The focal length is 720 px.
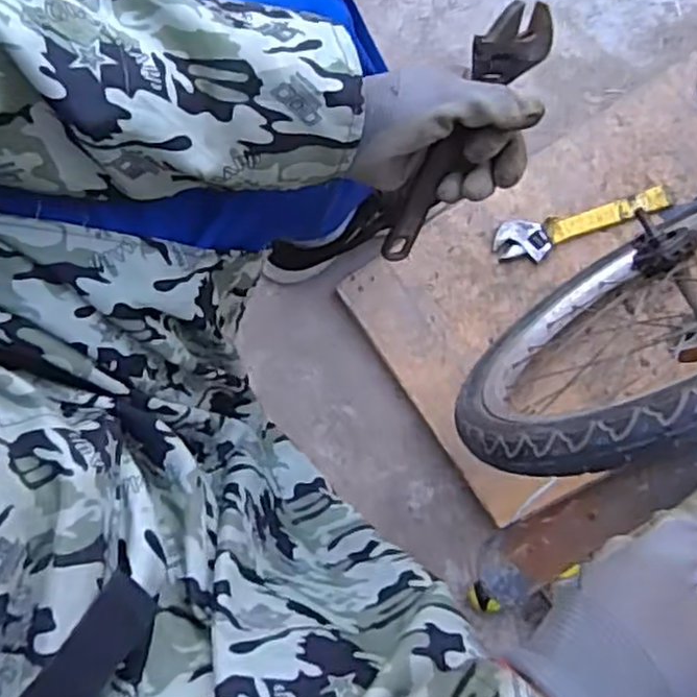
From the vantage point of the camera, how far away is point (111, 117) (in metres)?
0.347

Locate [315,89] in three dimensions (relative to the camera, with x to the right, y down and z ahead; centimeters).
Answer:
(-1.8, -14.5, 37.9)

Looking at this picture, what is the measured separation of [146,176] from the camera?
1.295 ft

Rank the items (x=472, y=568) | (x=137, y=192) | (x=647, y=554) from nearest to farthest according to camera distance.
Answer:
(x=647, y=554) → (x=137, y=192) → (x=472, y=568)

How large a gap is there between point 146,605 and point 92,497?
61 millimetres

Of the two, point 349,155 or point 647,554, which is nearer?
point 647,554

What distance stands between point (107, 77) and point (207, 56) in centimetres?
5.2

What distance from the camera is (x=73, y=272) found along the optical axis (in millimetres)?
439

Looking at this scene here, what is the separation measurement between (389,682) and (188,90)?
1.071 ft

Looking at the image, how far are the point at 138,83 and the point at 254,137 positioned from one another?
66mm

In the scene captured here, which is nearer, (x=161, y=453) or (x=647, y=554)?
(x=647, y=554)

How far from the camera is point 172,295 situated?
0.476 meters

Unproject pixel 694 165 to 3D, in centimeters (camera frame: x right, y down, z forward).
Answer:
(44.3, -23.9, 88.6)

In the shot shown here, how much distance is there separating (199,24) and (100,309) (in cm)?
19.0

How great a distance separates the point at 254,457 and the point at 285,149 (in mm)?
269

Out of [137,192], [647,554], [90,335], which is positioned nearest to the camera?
[647,554]

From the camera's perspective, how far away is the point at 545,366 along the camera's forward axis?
88.0cm

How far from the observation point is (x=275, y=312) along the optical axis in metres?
0.905

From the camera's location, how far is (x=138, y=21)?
356 mm

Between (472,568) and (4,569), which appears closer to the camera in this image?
(4,569)

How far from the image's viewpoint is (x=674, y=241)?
0.609 metres

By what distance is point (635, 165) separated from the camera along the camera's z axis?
2.928 feet

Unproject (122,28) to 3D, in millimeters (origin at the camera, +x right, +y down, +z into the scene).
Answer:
(-118, -169, 357)
